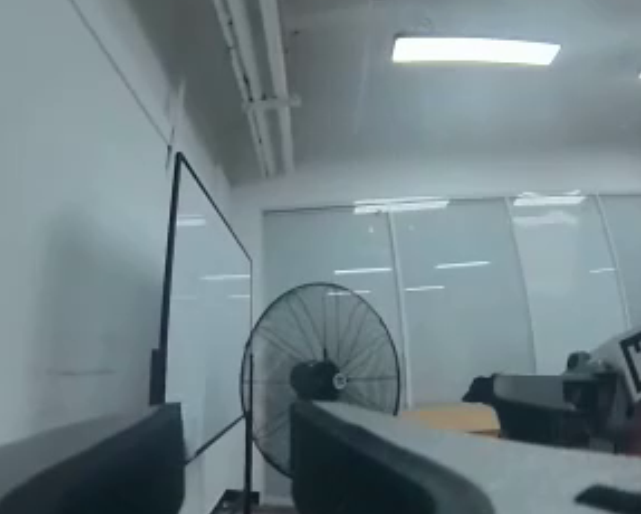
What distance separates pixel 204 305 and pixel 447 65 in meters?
3.262

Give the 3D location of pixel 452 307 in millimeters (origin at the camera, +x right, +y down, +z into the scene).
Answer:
(1072, 404, 2745)

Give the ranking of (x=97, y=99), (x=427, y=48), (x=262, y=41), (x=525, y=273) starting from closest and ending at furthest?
(x=97, y=99)
(x=262, y=41)
(x=427, y=48)
(x=525, y=273)

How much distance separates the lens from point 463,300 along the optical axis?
2.761 m

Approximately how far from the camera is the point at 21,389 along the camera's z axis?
0.547 meters

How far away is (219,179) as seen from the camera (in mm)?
2576

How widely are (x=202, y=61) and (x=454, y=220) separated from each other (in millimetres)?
2457

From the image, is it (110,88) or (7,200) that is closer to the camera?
(7,200)

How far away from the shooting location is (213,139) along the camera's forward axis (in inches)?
96.71

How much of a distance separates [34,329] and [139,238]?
2.120ft

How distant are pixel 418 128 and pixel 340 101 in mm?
796

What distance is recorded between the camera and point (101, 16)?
2.926 ft

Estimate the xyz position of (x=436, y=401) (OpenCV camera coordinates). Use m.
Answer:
(0.918, 1.092, 2.523)

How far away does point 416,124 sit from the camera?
315.9 centimetres

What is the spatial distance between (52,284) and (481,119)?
3649mm

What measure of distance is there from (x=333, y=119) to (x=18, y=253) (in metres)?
3.070

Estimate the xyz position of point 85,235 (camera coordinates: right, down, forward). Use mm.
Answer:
(-701, -61, 848)

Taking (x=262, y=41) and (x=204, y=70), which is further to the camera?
(x=204, y=70)

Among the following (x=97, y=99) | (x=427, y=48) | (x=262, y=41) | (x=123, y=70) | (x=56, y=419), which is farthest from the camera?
(x=427, y=48)

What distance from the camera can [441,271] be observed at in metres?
2.834

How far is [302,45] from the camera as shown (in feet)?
8.780

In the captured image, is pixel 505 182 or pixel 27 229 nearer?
pixel 27 229

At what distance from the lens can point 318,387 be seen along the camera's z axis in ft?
4.329
